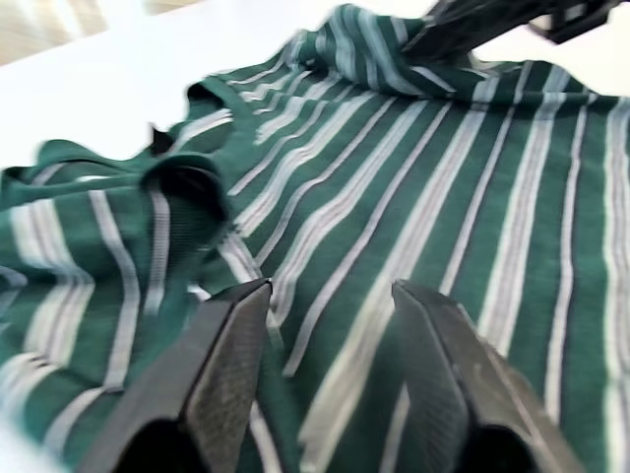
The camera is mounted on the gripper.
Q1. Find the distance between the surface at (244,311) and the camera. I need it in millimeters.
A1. 76mm

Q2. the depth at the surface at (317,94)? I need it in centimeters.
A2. 23.9cm

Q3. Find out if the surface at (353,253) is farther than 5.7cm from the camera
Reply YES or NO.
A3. YES

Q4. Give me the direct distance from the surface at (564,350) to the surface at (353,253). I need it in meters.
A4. 0.084m

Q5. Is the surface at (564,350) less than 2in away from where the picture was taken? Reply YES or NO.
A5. NO

